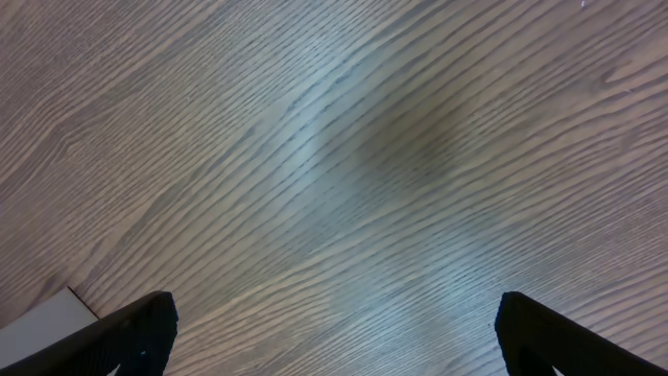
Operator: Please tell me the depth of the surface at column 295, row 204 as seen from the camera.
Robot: About 29.6 cm.
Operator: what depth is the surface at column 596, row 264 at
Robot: About 28.5 cm.
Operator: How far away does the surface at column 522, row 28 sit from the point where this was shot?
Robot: About 24.4 cm.
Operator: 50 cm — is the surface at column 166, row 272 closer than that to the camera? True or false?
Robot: True.
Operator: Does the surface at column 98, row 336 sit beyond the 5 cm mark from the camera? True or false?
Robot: True.
